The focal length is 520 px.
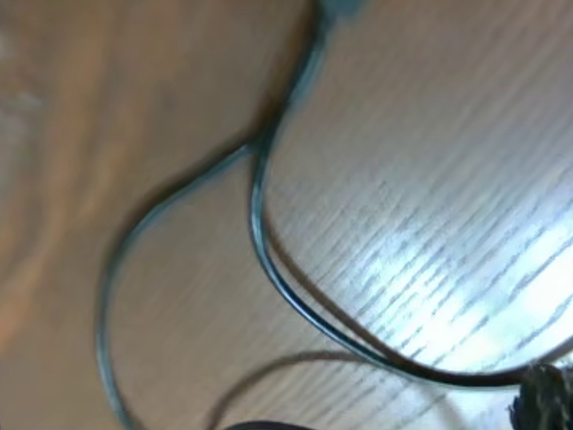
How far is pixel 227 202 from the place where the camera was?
0.653 ft

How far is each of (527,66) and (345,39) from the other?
56 millimetres

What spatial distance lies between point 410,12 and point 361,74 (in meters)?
0.023

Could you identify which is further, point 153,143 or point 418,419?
point 418,419

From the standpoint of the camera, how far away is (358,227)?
0.195 m

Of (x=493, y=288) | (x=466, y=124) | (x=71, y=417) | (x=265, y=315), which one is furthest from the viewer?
(x=71, y=417)

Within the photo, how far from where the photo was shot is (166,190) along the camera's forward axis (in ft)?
0.658

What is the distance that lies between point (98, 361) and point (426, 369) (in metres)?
0.151

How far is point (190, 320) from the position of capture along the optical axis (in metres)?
0.224

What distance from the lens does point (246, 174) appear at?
193mm

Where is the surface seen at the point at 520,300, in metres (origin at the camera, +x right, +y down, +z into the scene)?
(0.086, 0.032, 0.198)

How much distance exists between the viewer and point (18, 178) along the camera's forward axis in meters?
0.208

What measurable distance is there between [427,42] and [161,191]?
108 mm

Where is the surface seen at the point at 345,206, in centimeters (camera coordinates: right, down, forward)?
(2.1, -0.3, 19.3)

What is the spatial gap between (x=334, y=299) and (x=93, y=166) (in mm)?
109

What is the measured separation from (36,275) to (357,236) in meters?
0.144

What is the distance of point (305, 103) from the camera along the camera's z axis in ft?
0.591

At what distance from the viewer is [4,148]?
20.3 centimetres

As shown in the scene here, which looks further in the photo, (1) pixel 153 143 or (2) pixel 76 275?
(2) pixel 76 275

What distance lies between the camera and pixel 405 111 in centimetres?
17.7

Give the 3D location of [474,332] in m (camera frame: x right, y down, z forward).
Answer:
(0.072, 0.046, 0.206)

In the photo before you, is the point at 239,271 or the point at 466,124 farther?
the point at 239,271

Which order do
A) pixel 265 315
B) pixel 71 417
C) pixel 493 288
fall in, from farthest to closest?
pixel 71 417 > pixel 265 315 > pixel 493 288
